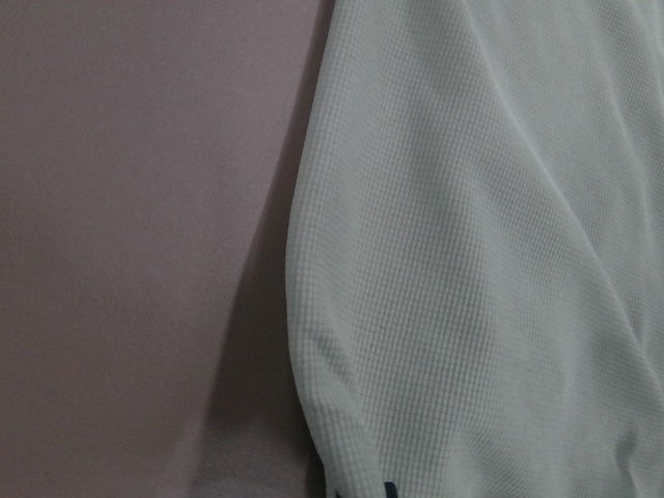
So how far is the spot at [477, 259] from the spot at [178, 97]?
About 13.9 cm
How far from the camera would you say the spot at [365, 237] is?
About 18.7 cm
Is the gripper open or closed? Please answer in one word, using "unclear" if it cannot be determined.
Unclear
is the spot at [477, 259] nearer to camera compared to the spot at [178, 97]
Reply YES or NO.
NO
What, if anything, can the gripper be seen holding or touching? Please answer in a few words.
Unclear; the gripper is barely visible.
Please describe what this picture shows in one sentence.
The picture shows a pale grey-green fabric with a fine grid texture and soft folds, lying against a plain, dull mauve surface, with a small dark object just visible at the bottom edge.
